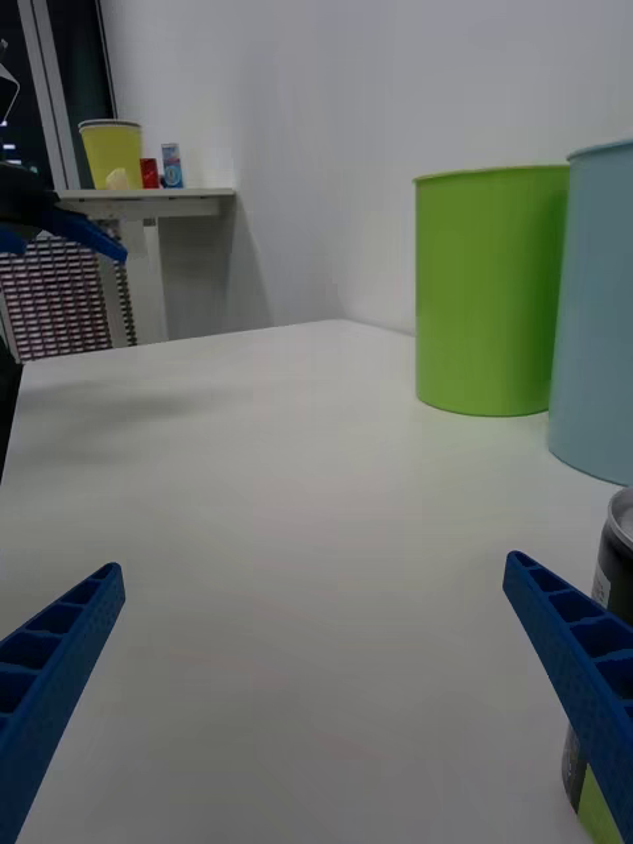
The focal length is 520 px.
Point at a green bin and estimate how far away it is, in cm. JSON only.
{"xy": [488, 265], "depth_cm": 45.8}
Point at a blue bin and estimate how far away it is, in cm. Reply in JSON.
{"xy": [592, 379], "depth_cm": 36.5}
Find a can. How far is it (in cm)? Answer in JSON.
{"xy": [613, 572], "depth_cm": 13.2}
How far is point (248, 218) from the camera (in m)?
1.44
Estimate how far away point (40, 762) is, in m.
0.09
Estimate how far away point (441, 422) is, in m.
0.51
